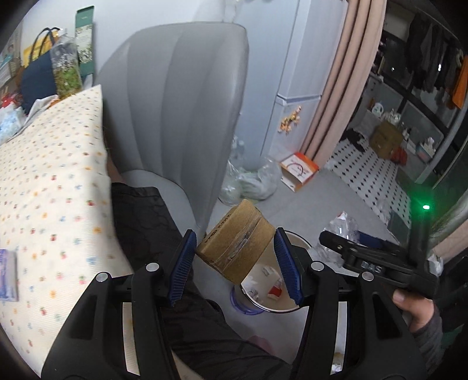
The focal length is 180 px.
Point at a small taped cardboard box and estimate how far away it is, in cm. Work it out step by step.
Pixel: (233, 247)
Opposite edges: (217, 223), (259, 257)
Size in pixels = √((259 - 217)² + (257 - 223)²) = 54 px
Real size ≈ 3.4 cm
Distance = focal length × real size / size in pixels = 180 × 3.4 / 54 = 11.3 cm
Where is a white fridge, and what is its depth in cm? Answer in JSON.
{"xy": [290, 42], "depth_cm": 55.5}
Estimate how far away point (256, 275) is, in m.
0.616
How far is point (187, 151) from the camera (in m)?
0.416
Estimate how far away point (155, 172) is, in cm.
55.6
